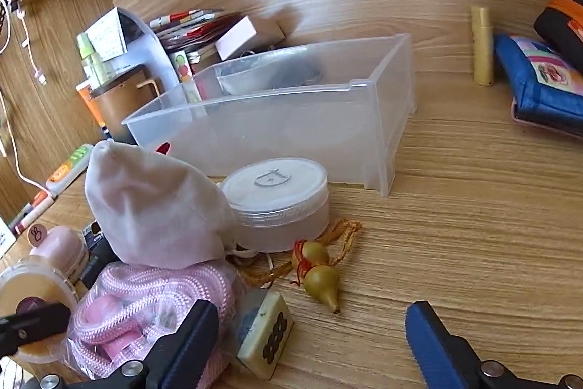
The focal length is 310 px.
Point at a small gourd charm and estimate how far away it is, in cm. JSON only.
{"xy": [319, 278], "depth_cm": 14.2}
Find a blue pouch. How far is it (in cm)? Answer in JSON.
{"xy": [551, 94], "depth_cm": 17.0}
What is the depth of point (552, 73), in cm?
17.5
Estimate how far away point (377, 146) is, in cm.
17.6
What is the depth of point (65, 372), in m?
0.140
